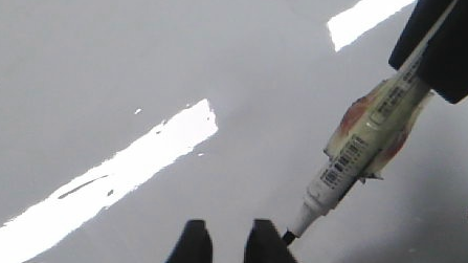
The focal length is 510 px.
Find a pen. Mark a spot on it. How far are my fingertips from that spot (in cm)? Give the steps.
Where the fingertips would meet: at (225, 257), depth ≈ 11.6 cm
Pen: at (358, 152), depth ≈ 20.8 cm
Ahead = object depth - fingertip depth = 20.8 - 11.6 = 9.2 cm
Right of the fingertips ≈ 5.3 cm
Down from the fingertips ≈ -1.6 cm
Straight-line distance = sqrt(ahead^2 + right^2 + down^2) = sqrt(9.2^2 + 5.3^2 + (-1.6)^2) = 10.7 cm
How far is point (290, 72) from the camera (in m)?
0.343
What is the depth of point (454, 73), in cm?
19.7
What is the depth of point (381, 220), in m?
0.291
